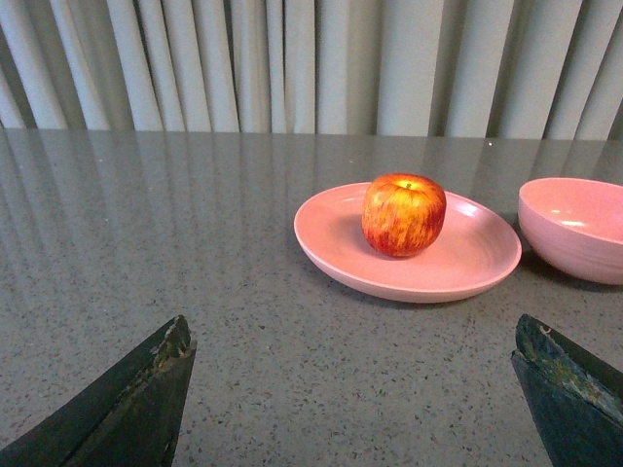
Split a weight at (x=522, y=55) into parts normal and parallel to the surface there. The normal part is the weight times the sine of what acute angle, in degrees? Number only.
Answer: 5
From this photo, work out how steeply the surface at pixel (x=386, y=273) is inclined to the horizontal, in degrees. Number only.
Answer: 0
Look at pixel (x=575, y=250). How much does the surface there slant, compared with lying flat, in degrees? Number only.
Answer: 73
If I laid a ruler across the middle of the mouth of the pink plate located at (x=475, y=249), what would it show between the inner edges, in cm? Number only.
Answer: 18.3
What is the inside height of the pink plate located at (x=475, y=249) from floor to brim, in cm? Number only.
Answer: 2.3
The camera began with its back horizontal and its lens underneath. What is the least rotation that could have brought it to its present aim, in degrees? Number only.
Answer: 62
